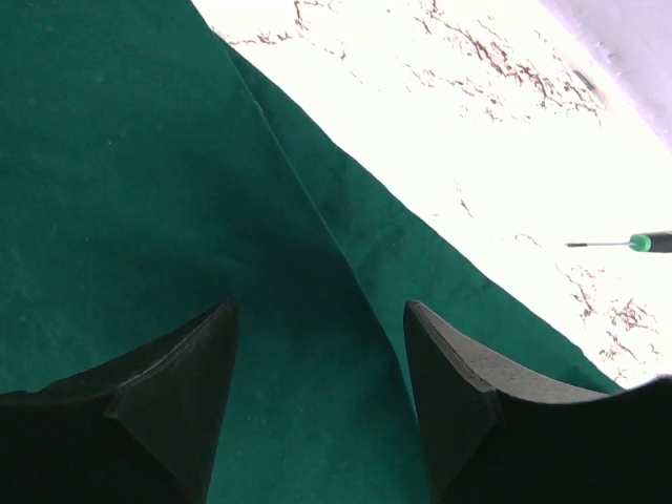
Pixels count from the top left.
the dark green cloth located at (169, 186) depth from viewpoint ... 15.2 cm.
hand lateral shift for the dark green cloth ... 5.6 cm to the left.
